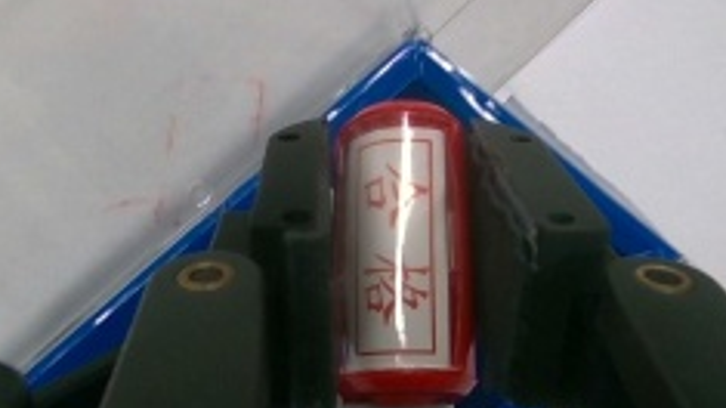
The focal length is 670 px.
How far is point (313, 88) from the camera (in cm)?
18.1
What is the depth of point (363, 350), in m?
0.100
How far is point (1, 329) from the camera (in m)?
0.159
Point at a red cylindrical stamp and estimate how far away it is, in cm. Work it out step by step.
Pixel: (400, 153)
Endpoints: (397, 102), (408, 402)
Size in the image = √((408 - 397)² + (402 - 102)²) = 300 px
Physical size ≈ 4.8 cm
Depth = focal length × physical size / size in the image = 670 × 4.8 / 300 = 10.7 cm
